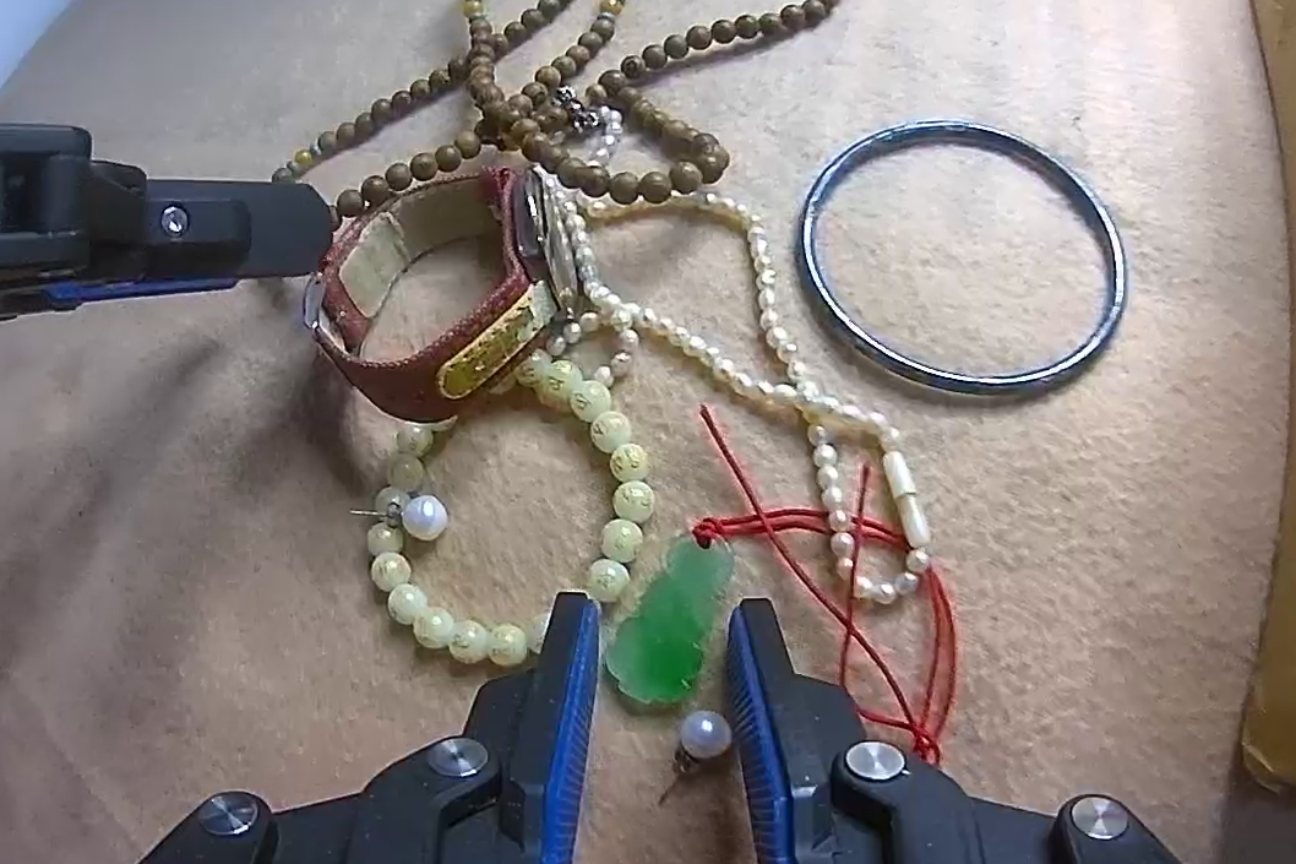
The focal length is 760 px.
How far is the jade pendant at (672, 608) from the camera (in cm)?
13.3
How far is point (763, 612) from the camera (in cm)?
11.1
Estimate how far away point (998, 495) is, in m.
0.125
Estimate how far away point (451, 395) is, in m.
0.138
